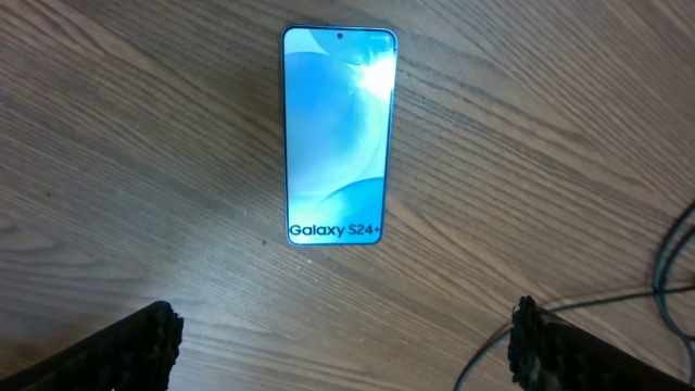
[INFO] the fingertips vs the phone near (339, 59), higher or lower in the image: lower
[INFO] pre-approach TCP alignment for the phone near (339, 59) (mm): left by 6 / up by 51
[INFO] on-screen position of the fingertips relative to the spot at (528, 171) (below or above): below
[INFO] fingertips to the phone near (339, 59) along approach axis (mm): 177
